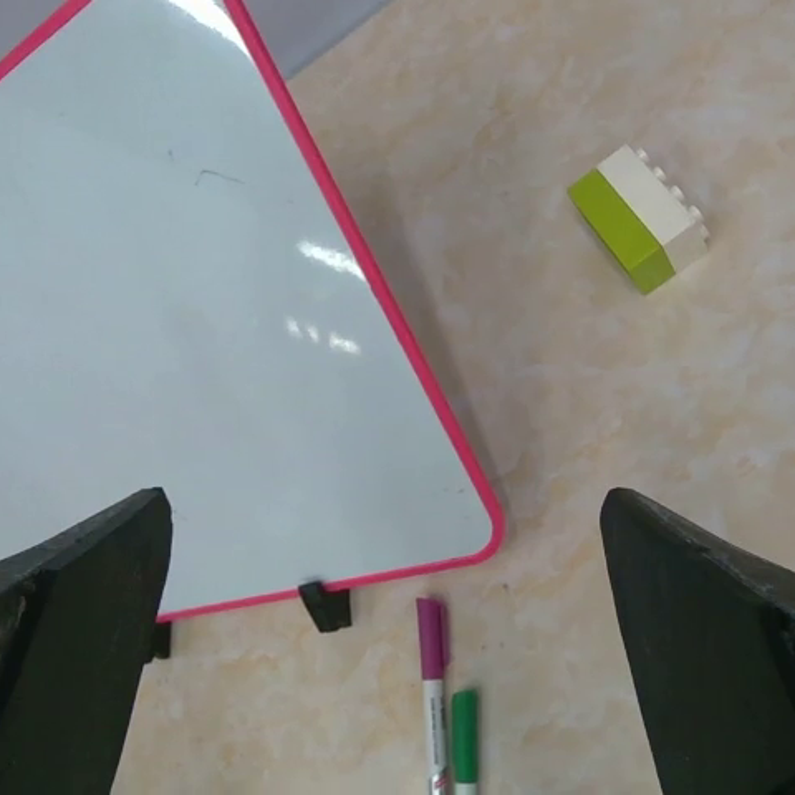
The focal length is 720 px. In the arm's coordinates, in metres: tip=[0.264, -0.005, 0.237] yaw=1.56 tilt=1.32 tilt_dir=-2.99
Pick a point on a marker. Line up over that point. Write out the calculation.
Marker: pixel (428, 605)
Where the gripper would land: (660, 612)
Error right in the picture: about -0.116 m
Error up in the picture: about 0.011 m
Picture right, in the arm's axes = (cos(yaw), sin(yaw)) = (cos(1.56), sin(1.56)) = (0.011, 1.000)
Picture up, in the arm's axes = (-sin(yaw), cos(yaw)) = (-1.000, 0.011)
Move = error right * picture right + error up * picture up = -0.116 * (0.011, 1.000) + 0.011 * (-1.000, 0.011) = (-0.012, -0.116) m
New position = tip + move = (0.264, -0.005) + (-0.012, -0.116) = (0.252, -0.121) m
Distance to move = sqrt((-0.012)^2 + (-0.116)^2) = 0.117 m
Already lined up (within 0.02 m)? 0.117 >= 0.02, so no
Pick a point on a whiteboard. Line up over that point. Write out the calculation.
Whiteboard: pixel (81, 318)
Where the gripper would land: (660, 612)
Error right in the picture: about -0.225 m
Error up in the picture: about 0.141 m
Picture right, in the arm's axes = (cos(yaw), sin(yaw)) = (cos(1.56), sin(1.56)) = (0.011, 1.000)
Picture up, in the arm's axes = (-sin(yaw), cos(yaw)) = (-1.000, 0.011)
Move = error right * picture right + error up * picture up = -0.225 * (0.011, 1.000) + 0.141 * (-1.000, 0.011) = (-0.143, -0.223) m
New position = tip + move = (0.264, -0.005) + (-0.143, -0.223) = (0.121, -0.228) m
Distance to move = sqrt((-0.143)^2 + (-0.223)^2) = 0.265 m
Already lined up (within 0.02 m)? 0.265 >= 0.02, so no
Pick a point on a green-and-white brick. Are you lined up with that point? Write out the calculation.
Green-and-white brick: pixel (646, 224)
Where the gripper would land: (660, 612)
Error right in the picture: about 0.028 m
Error up in the picture: about 0.179 m
Picture right, in the arm's axes = (cos(yaw), sin(yaw)) = (cos(1.56), sin(1.56)) = (0.011, 1.000)
Picture up, in the arm's axes = (-sin(yaw), cos(yaw)) = (-1.000, 0.011)
Move = error right * picture right + error up * picture up = 0.028 * (0.011, 1.000) + 0.179 * (-1.000, 0.011) = (-0.179, 0.030) m
New position = tip + move = (0.264, -0.005) + (-0.179, 0.030) = (0.085, 0.025) m
Distance to move = sqrt((-0.179)^2 + 0.030^2) = 0.181 m
Lined up (within 0.02 m)? 0.181 >= 0.02, so no
